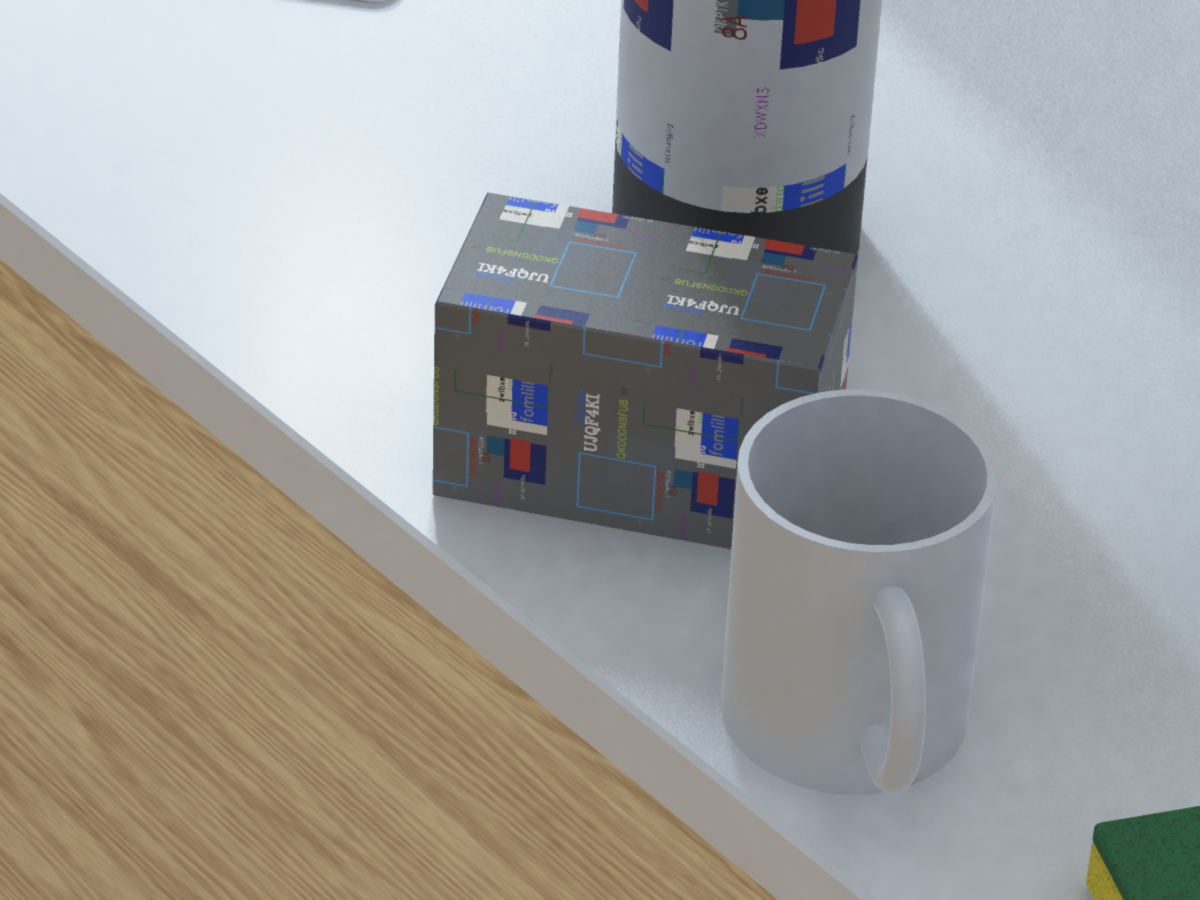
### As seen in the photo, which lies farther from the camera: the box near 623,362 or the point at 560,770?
Between the box near 623,362 and the point at 560,770, the object deeper in the scene is the point at 560,770.

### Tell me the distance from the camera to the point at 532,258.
The estimated depth of the point at 532,258 from the camera is 1.27 metres.

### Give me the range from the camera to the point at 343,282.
In this image, the depth of the point at 343,282 is roughly 1.39 metres.

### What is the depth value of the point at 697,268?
Along the camera's viewing axis, the point at 697,268 is 1.27 metres out.

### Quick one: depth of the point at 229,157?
The point at 229,157 appears at a camera distance of 1.45 metres.

